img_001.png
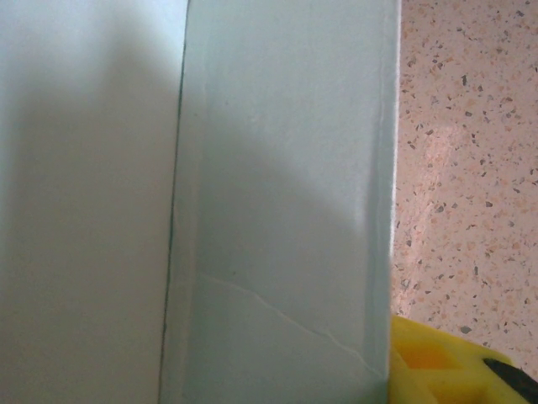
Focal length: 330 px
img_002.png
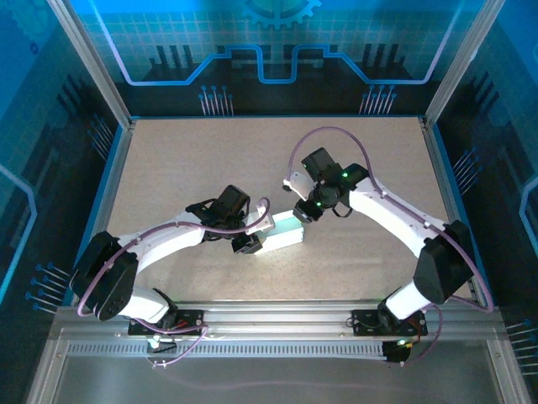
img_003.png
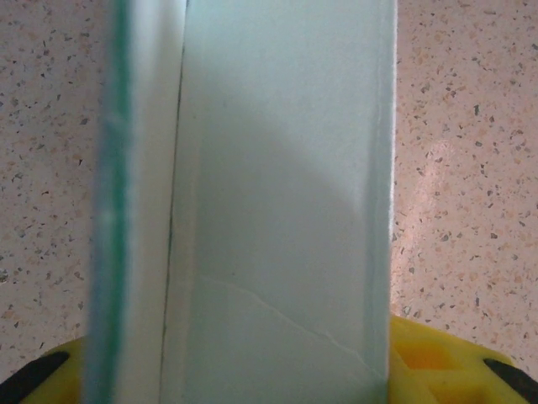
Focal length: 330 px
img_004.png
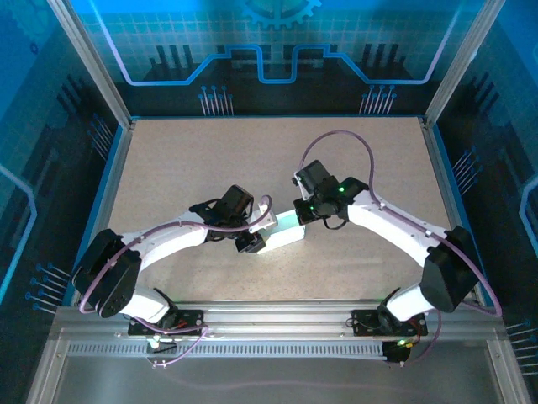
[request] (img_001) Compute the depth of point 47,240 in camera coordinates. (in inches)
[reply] around 2.1 inches
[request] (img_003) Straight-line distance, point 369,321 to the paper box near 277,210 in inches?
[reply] around 0.9 inches
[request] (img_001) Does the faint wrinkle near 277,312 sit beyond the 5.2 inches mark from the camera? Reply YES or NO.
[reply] NO
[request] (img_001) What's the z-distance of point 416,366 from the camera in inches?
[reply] around 2.4 inches
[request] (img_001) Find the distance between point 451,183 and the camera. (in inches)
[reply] around 6.4 inches
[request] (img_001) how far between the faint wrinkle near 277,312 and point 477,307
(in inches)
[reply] around 5.6 inches
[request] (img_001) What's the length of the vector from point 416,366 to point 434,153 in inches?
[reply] around 5.0 inches
